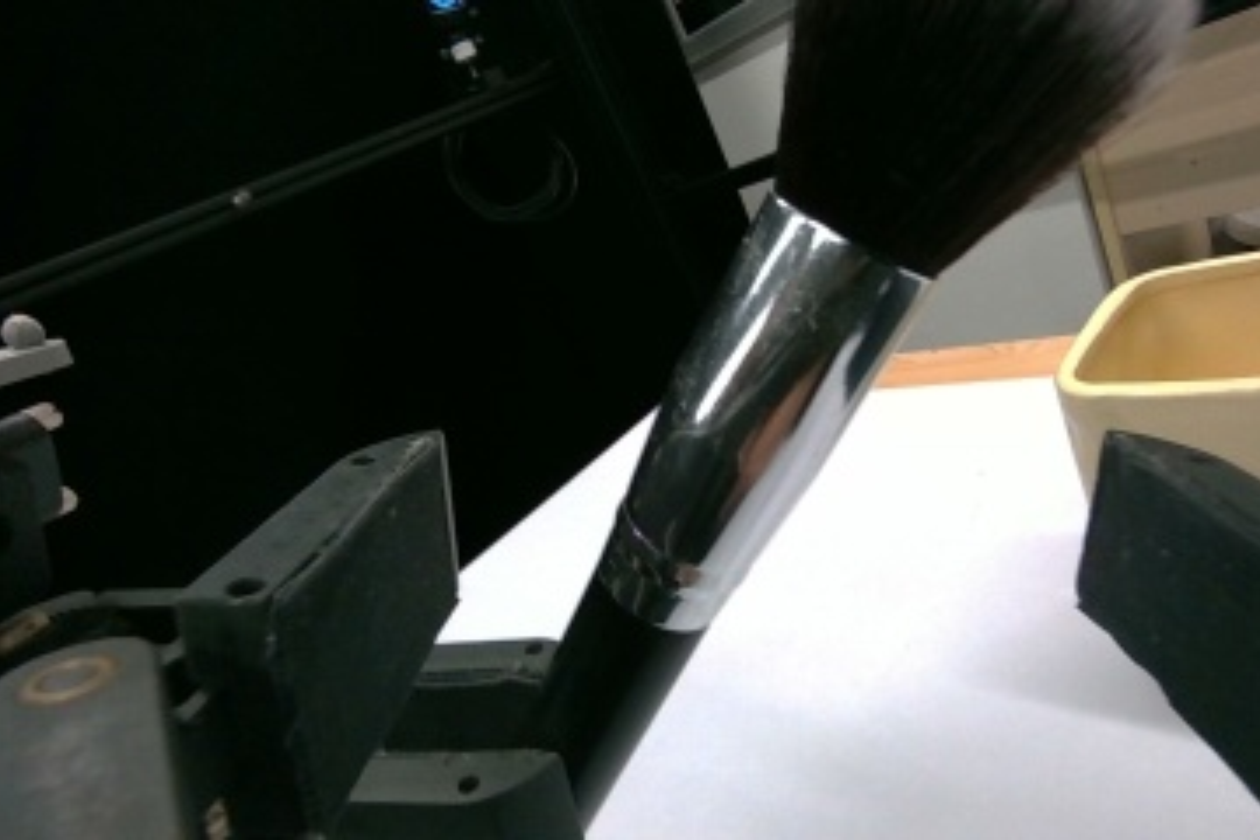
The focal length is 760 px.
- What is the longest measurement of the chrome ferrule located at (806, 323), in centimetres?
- approximately 5.0 centimetres
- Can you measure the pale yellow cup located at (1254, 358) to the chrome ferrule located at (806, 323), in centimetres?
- approximately 24.0 centimetres
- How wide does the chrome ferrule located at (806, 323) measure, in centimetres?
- approximately 1.9 centimetres
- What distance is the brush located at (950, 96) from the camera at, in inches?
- approximately 2.6 inches
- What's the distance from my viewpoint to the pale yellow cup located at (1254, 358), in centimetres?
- approximately 24.7 centimetres
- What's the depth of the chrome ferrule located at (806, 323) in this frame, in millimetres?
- approximately 78 millimetres
